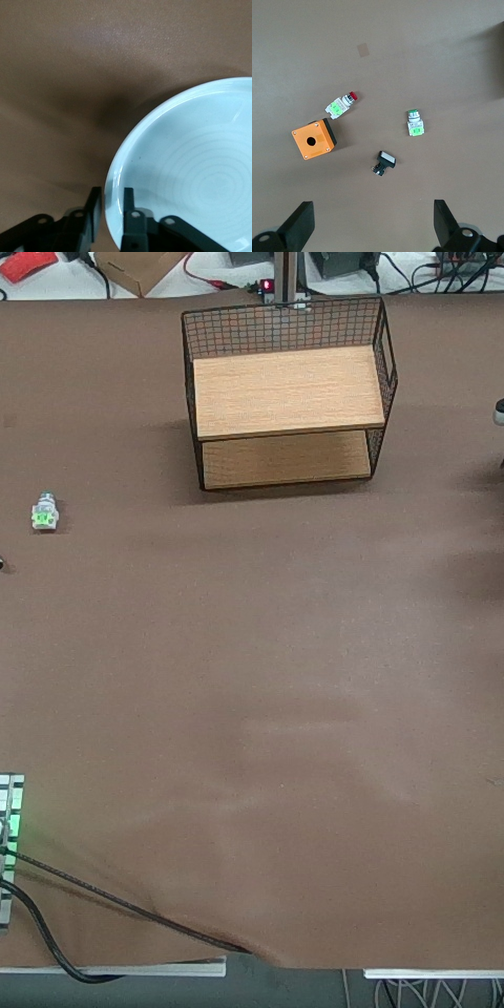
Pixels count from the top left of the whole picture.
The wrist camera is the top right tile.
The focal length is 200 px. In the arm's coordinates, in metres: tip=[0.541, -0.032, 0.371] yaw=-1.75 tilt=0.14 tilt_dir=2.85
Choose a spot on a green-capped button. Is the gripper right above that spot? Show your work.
Green-capped button: at (414, 123)
Spot straight below the gripper: (386, 119)
Offset right in the image: about 0.073 m
Offset up in the image: about -0.008 m
Image right, in the arm's axes = (cos(yaw), sin(yaw)) = (cos(-1.75), sin(-1.75)) = (-0.178, -0.984)
Image up, in the arm's axes = (-sin(yaw), cos(yaw)) = (0.984, -0.178)
Move = offset right * image right + offset up * image up = 0.073 * (-0.178, -0.984) + (-0.008) * (0.984, -0.178) = (-0.021, -0.070) m
Target = tip + move = (0.541, -0.032) + (-0.021, -0.070) = (0.520, -0.102) m
Length of the move = sqrt((-0.021)^2 + (-0.070)^2) = 0.073 m
Lined up (within 0.02 m)? 0.073 >= 0.02, so no
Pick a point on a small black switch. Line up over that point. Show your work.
Small black switch: at (384, 162)
Spot straight below the gripper: (386, 119)
Offset right in the image: about -0.007 m
Offset up in the image: about -0.108 m
Image right, in the arm's axes = (cos(yaw), sin(yaw)) = (cos(-1.75), sin(-1.75)) = (-0.178, -0.984)
Image up, in the arm's axes = (-sin(yaw), cos(yaw)) = (0.984, -0.178)
Move = offset right * image right + offset up * image up = -0.007 * (-0.178, -0.984) + (-0.108) * (0.984, -0.178) = (-0.105, 0.026) m
Target = tip + move = (0.541, -0.032) + (-0.105, 0.026) = (0.436, -0.006) m
Length of the move = sqrt((-0.105)^2 + 0.026^2) = 0.108 m
Lined up to begin with (within 0.02 m)? 0.108 >= 0.02, so no
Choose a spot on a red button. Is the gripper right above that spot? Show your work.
Red button: at (342, 103)
Spot straight below the gripper: (386, 119)
Offset right in the image: about -0.108 m
Offset up in the image: about 0.045 m
Image right, in the arm's axes = (cos(yaw), sin(yaw)) = (cos(-1.75), sin(-1.75)) = (-0.178, -0.984)
Image up, in the arm's axes = (-sin(yaw), cos(yaw)) = (0.984, -0.178)
Move = offset right * image right + offset up * image up = -0.108 * (-0.178, -0.984) + 0.045 * (0.984, -0.178) = (0.064, 0.098) m
Target = tip + move = (0.541, -0.032) + (0.064, 0.098) = (0.605, 0.066) m
Length of the move = sqrt(0.064^2 + 0.098^2) = 0.117 m
Lined up (within 0.02 m)? 0.117 >= 0.02, so no
